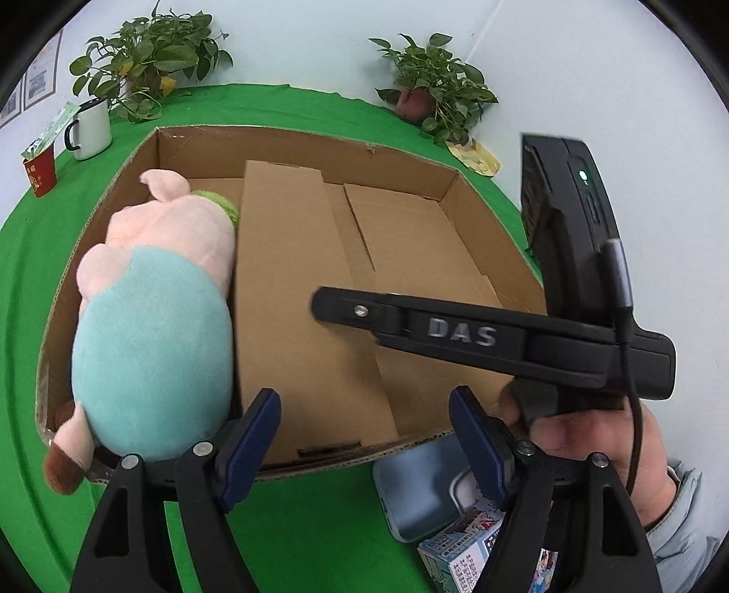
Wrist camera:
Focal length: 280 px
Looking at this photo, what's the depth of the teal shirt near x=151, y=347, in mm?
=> 90
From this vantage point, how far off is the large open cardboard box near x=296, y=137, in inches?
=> 11.5
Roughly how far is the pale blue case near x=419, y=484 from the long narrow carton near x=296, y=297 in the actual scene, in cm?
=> 16.5
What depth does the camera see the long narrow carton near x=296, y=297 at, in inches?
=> 6.5
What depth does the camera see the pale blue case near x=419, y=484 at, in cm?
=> 18.6
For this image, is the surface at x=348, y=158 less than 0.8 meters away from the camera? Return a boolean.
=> true
